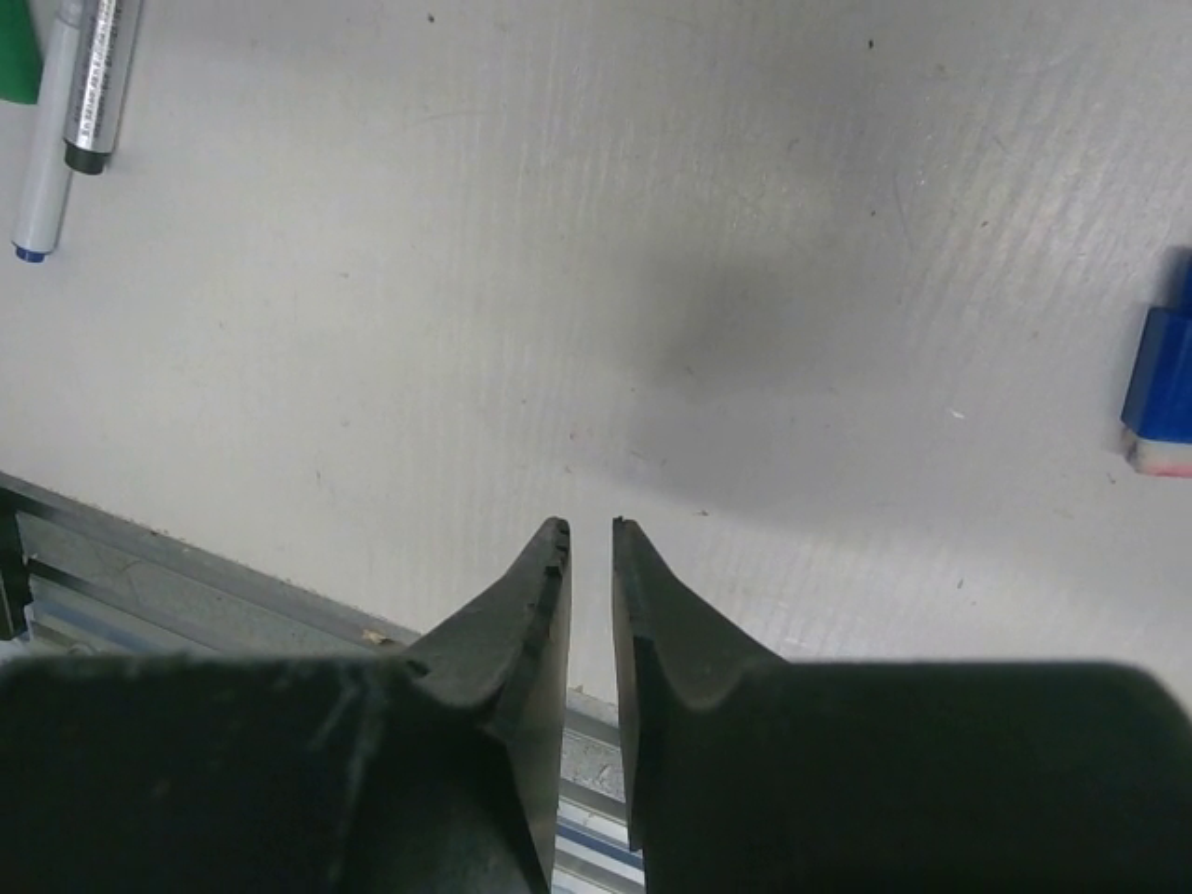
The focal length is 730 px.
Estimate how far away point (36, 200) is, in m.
0.206
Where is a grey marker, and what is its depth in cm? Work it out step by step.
Position in the image: (101, 116)
Edge pixels: (75, 80), (124, 89)
Apparent size = √((124 - 75)² + (89 - 80)²) = 50 px
Actual size ≈ 1.3 cm
Distance from the camera = focal length × actual size / apparent size = 730 × 1.3 / 50 = 19.0 cm
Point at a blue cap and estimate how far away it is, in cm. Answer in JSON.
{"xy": [1157, 410], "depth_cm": 13.1}
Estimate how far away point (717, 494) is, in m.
0.177
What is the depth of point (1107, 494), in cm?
14.9
